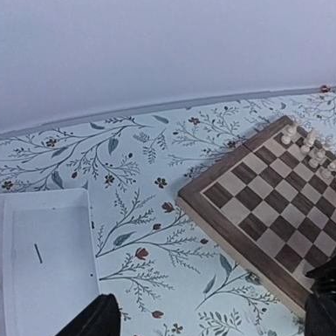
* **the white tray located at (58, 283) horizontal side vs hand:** left
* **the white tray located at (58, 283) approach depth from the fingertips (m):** 0.129
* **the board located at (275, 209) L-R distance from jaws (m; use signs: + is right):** 0.086
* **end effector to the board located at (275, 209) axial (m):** 0.267
